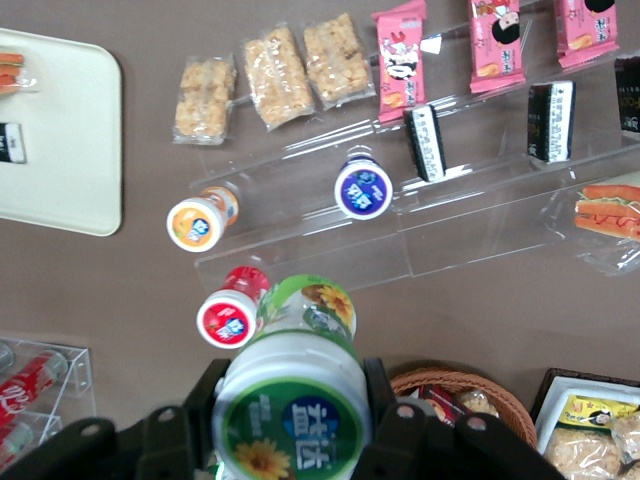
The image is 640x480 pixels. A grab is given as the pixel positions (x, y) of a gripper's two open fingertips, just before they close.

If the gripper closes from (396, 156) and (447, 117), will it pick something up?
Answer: Yes

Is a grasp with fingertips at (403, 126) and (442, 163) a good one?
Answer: No

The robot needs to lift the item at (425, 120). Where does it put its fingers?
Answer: [[398, 149], [446, 135]]

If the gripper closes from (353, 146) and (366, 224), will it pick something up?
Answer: Yes

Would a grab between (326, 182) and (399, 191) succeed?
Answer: Yes

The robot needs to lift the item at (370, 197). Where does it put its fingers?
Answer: [[326, 189], [399, 182]]

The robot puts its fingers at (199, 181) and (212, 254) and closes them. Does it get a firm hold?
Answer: No

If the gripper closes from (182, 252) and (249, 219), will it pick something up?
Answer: Yes

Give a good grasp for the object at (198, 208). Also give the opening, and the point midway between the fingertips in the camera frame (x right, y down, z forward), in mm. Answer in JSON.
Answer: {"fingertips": [[164, 216], [244, 222]], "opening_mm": 90, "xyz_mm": [-132, -24, 423]}

